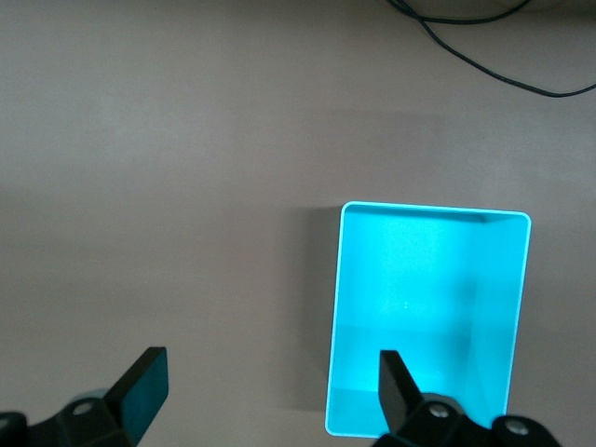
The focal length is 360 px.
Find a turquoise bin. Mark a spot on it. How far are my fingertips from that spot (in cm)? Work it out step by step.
Where the fingertips would meet: at (276, 356), depth: about 16.4 cm
Turquoise bin: at (429, 286), depth: about 55.1 cm
Ahead = object depth - fingertip depth = 55.1 - 16.4 = 38.7 cm
Right of the fingertips: about 20.9 cm
Down from the fingertips: about 3.4 cm
Total distance = sqrt(ahead^2 + right^2 + down^2) = sqrt(38.7^2 + 20.9^2 + 3.4^2) = 44.1 cm
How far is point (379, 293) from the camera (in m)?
0.553
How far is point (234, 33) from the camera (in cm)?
50.7
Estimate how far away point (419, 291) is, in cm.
55.2
